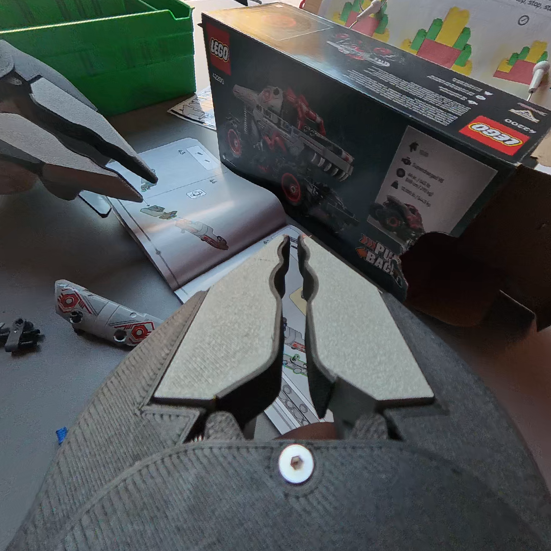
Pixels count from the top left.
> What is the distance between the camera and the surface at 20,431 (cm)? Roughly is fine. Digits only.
19
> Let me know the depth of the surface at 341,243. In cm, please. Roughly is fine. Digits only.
26
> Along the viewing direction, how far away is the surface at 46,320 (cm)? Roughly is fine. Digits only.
23
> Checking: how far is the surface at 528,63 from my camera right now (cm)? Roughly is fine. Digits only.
21
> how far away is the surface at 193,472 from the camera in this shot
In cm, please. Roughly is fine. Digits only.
5
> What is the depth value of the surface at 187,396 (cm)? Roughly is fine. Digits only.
7
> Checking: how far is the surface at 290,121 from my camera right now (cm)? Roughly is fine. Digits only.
22
